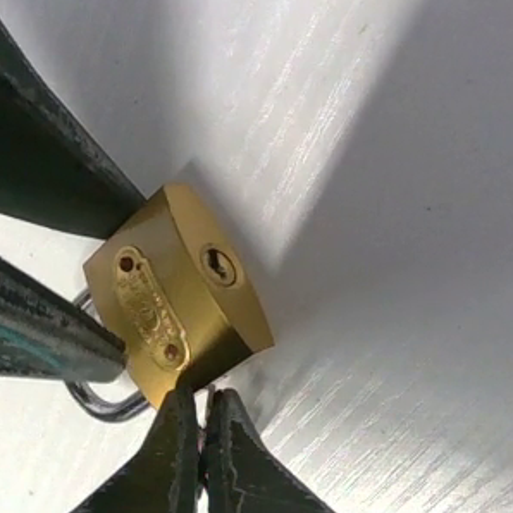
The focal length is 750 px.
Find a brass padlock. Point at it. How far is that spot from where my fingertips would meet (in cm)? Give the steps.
Where the fingertips would meet: at (205, 403), depth ~ 15.0 cm
Brass padlock: at (173, 295), depth ~ 14.0 cm
Ahead = object depth - fingertip depth = 14.0 - 15.0 = -1.0 cm
Right of the fingertips ~ -0.6 cm
Down from the fingertips ~ -2.1 cm
Straight-line distance = sqrt(ahead**2 + right**2 + down**2) = sqrt((-1.0)**2 + (-0.6)**2 + (-2.1)**2) = 2.4 cm
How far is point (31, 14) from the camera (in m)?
0.158
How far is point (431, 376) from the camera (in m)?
0.137
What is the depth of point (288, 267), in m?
0.146
